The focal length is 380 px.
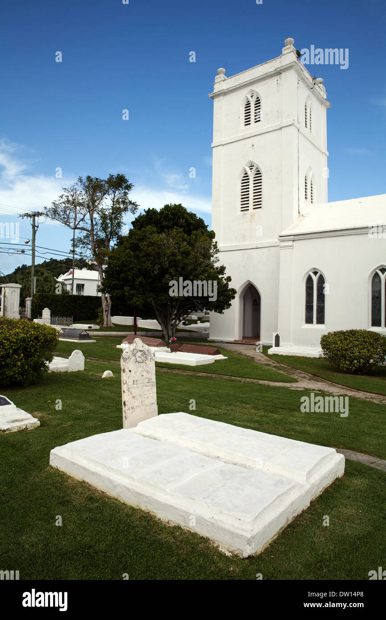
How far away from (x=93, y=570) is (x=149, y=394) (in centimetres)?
361

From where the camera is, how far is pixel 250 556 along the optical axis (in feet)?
10.3

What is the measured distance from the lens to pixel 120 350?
1875 cm

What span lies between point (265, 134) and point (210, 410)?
20.9 m

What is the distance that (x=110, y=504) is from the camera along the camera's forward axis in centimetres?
395

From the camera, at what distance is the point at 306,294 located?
65.9 ft

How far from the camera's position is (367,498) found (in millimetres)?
4215

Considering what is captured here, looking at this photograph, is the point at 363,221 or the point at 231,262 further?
the point at 231,262

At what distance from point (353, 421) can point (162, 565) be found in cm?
556

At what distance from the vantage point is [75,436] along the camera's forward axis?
19.4 ft

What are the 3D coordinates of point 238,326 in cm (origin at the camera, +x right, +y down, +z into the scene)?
(298, 110, 2489)

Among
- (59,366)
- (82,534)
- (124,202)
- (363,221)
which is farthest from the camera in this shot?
(124,202)

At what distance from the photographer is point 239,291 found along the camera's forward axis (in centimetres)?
2448

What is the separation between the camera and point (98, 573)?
2.93 m

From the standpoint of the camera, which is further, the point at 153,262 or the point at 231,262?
the point at 231,262

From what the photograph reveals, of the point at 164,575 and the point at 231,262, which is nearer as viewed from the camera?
the point at 164,575

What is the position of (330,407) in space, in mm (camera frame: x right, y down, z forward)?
(3149, 2223, 8633)

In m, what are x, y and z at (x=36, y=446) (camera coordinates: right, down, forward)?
(-2.27, 1.99, 5.50)

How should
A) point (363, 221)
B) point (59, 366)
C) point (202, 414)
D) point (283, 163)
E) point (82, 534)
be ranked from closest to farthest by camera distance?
point (82, 534)
point (202, 414)
point (59, 366)
point (363, 221)
point (283, 163)

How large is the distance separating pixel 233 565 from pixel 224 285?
18871 mm

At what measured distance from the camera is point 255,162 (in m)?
24.0

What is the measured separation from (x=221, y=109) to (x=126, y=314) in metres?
23.0
